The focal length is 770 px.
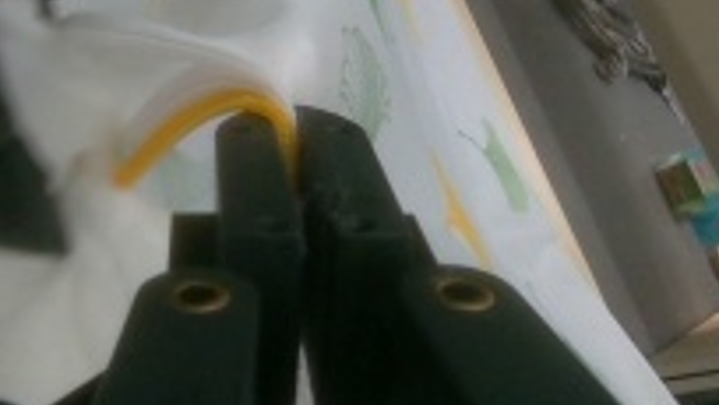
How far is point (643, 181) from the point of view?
76.80 inches

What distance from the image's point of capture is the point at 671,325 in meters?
1.82

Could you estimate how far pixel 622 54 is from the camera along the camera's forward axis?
2.01m

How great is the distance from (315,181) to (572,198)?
5.679 ft

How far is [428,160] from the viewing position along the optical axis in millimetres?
423

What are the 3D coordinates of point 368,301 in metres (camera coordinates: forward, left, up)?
(0.081, -0.001, -0.010)

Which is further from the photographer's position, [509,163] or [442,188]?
[509,163]

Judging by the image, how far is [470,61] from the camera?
0.48 m

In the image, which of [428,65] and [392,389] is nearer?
[392,389]

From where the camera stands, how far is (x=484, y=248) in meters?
0.43

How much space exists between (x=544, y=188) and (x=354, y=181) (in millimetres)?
409

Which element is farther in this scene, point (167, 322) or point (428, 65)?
point (428, 65)

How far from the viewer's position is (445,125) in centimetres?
44.4

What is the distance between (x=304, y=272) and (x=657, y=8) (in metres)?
1.53

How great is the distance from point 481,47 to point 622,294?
1362mm

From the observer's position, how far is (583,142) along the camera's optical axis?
1863 mm

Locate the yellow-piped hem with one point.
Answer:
(167, 139)

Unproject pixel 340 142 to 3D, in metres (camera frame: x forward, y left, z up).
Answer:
(0.107, 0.003, 0.008)
